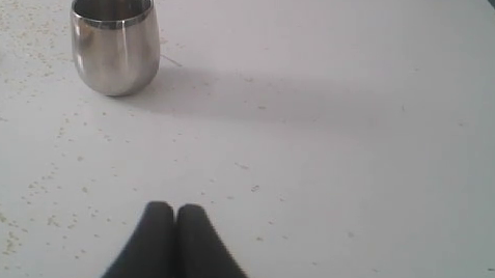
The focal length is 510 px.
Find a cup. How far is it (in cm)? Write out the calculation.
Location: (114, 39)
Edges: (72, 42), (159, 42)
Span in the image = 159 - 72 = 87 px
Real span ≈ 7.7 cm
Distance = focal length * real span / span in the image = 510 * 7.7 / 87 = 45.1 cm
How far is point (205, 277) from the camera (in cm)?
8.2
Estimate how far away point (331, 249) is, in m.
0.323
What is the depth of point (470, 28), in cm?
56.3
